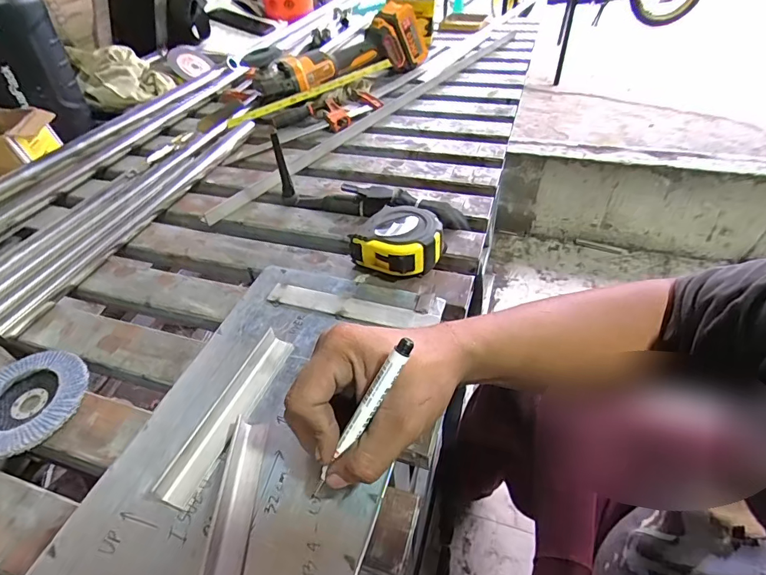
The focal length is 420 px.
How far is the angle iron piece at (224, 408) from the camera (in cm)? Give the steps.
Edge pixels: (280, 339), (166, 503)
Real size across the view: about 16.1 cm
Apparent size = sqrt((280 - 166)^2 + (503 - 339)^2) = 200 px
Distance = focal length * real size / apparent size = 420 * 16.1 / 200 = 33.8 cm
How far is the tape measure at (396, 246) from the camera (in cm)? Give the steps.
Edge pixels: (349, 244), (444, 244)
Real size across the view: about 10.4 cm
Apparent size = 444 - 349 = 95 px
Distance = focal length * real size / apparent size = 420 * 10.4 / 95 = 46.0 cm
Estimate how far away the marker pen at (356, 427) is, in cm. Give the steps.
Edge pixels: (409, 339), (314, 496)
Real size across the view: about 11.8 cm
Apparent size = sqrt((409 - 314)^2 + (496 - 339)^2) = 184 px
Distance = focal length * real size / apparent size = 420 * 11.8 / 184 = 26.9 cm
